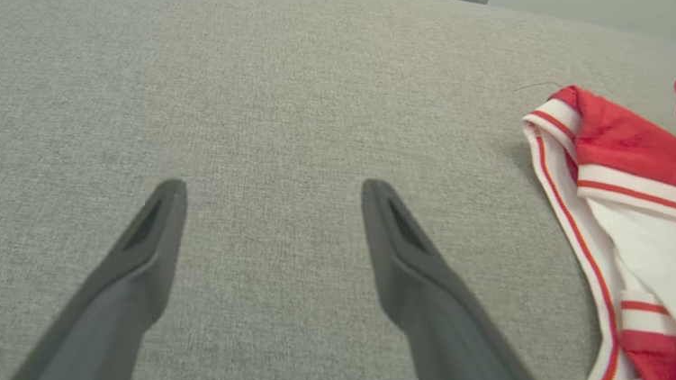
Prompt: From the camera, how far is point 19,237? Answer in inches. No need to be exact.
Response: 6 inches.

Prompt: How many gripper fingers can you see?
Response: Two gripper fingers are visible.

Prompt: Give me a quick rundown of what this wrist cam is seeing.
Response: The view looks down on a broad grey fabric-like surface, with two dark gripper fingers reaching in from the bottom edge. A bundled cloth item with bold stripes is partly cut off at the right. The rest of the surface looks mostly bare.

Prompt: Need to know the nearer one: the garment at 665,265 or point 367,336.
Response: Point 367,336.

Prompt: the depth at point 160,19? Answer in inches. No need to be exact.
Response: 12 inches.

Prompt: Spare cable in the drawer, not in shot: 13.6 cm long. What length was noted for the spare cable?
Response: The spare cable is noted as 13.6 cm long.

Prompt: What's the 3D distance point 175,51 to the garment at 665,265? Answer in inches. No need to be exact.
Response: 11 inches.

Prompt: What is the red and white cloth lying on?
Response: A grey woven-looking surface

